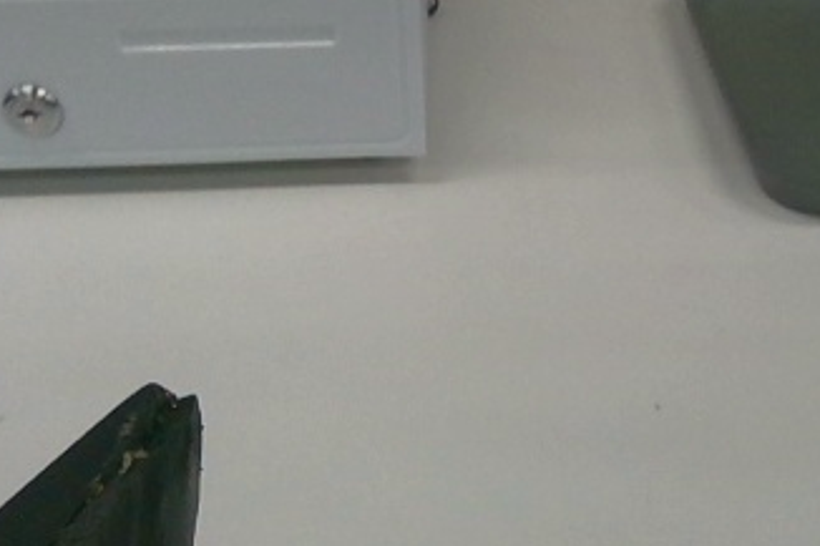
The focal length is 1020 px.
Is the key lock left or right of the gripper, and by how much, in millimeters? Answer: left 191 millimeters
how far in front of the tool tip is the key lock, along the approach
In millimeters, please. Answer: 279 millimeters
